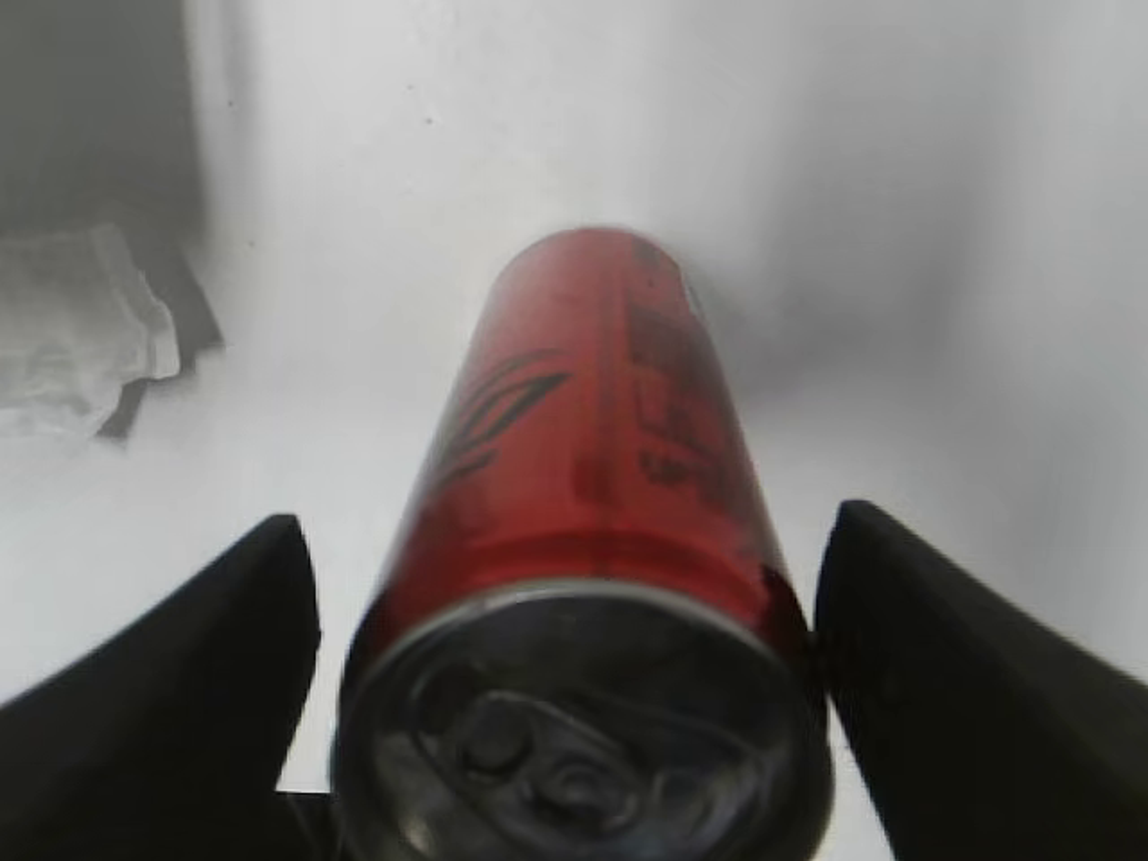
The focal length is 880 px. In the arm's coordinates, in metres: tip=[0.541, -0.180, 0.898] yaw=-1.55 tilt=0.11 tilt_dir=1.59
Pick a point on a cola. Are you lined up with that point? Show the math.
Cola: pixel (583, 449)
Spot straight below the gripper: (569, 582)
Offset right in the picture ≈ 0.002 m
Offset up in the picture ≈ 0.024 m
Picture right, in the arm's axes = (cos(yaw), sin(yaw)) = (cos(-1.55), sin(-1.55)) = (0.021, -1.000)
Picture up, in the arm's axes = (-sin(yaw), cos(yaw)) = (1.000, 0.021)
Move = offset right * picture right + offset up * picture up = 0.002 * (0.021, -1.000) + 0.024 * (1.000, 0.021) = (0.024, -0.001) m
Goal = tip + move = (0.541, -0.180) + (0.024, -0.001) = (0.565, -0.181) m
Length of the move = sqrt(0.024^2 + (-0.001)^2) = 0.024 m
Lined up (within 0.02 m)? 0.024 >= 0.02, so no
